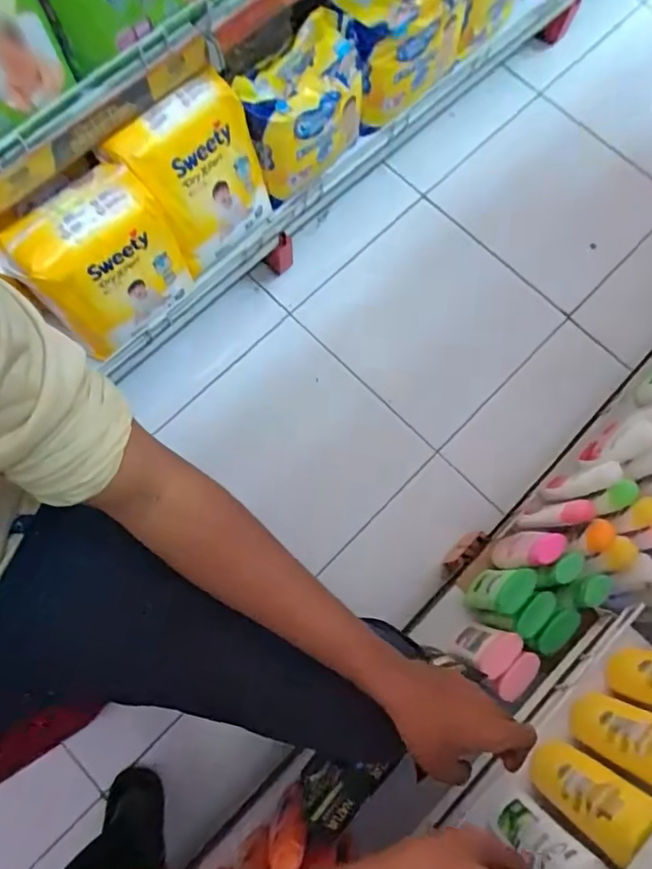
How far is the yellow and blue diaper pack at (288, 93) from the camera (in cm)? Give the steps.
Edge pixels: (332, 9), (276, 203)
Actual size ≈ 31.7 cm
Size in pixels = √((332 - 276)² + (203 - 9)²) = 202 px
Focal length ≈ 550 px
Distance from the camera = focal length × actual size / size in pixels = 550 × 31.7 / 202 = 86.3 cm
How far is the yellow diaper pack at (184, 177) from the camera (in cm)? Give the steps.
Edge pixels: (148, 109), (244, 236)
Actual size ≈ 23.4 cm
Size in pixels = √((244 - 148)² + (236 - 109)²) = 159 px
Distance from the camera = focal length × actual size / size in pixels = 550 × 23.4 / 159 = 80.9 cm
